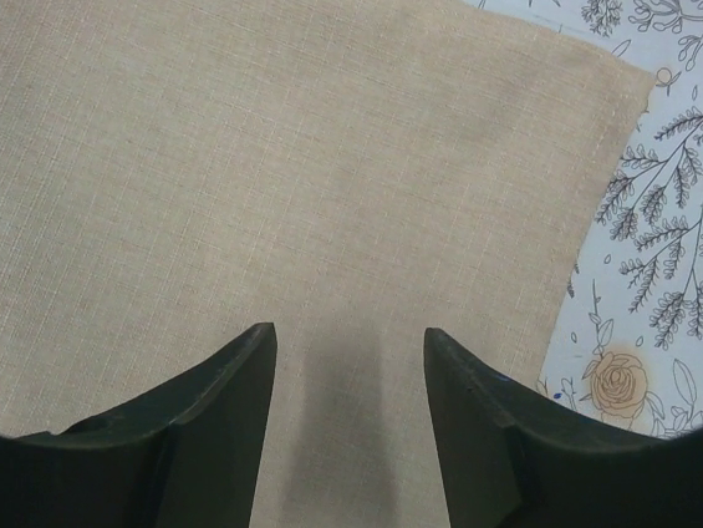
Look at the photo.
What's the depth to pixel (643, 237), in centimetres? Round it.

approximately 21 cm

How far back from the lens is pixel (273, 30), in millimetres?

approximately 192 mm

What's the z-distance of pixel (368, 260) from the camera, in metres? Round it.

approximately 0.19 m

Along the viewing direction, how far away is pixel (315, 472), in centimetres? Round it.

approximately 19 cm

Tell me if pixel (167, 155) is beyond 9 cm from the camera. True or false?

true

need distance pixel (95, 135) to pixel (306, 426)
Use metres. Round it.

approximately 0.14 m

